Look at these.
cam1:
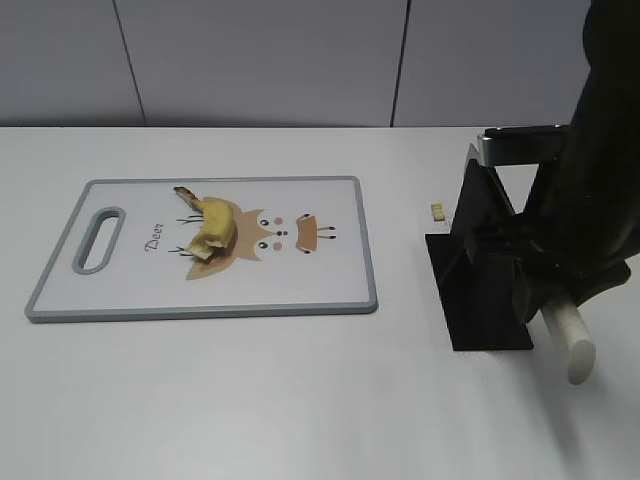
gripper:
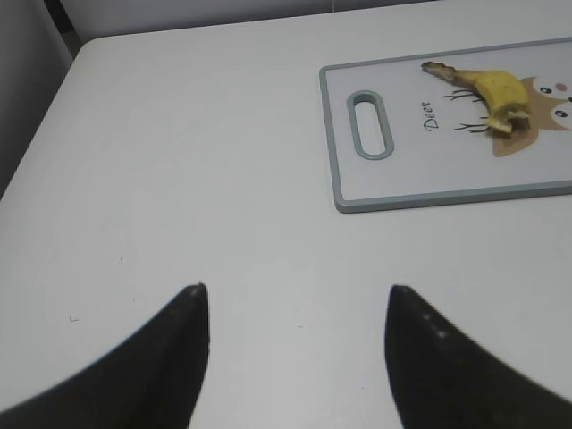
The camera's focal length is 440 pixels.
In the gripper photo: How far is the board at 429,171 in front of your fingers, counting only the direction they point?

The board at 429,171 lies ahead of the gripper tips, along the gripper axis, by 31.7 centimetres.

